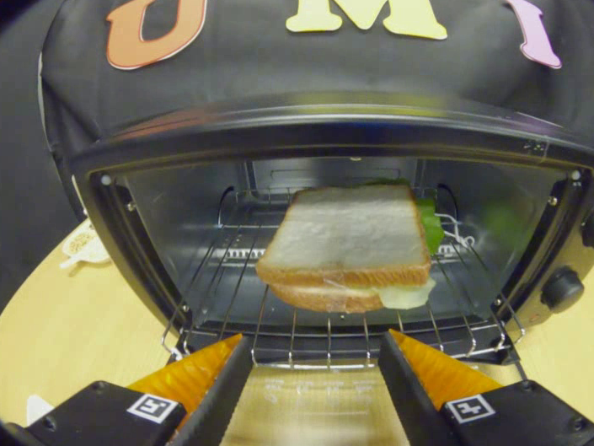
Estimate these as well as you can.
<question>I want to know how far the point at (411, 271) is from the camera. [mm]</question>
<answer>135 mm</answer>
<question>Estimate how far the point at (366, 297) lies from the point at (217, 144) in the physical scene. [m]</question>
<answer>0.11 m</answer>
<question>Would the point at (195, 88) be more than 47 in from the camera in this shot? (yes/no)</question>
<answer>no</answer>
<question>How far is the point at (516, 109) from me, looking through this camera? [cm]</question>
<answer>47 cm</answer>
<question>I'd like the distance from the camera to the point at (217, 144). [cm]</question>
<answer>10 cm</answer>
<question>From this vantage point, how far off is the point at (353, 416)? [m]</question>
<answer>0.14 m</answer>
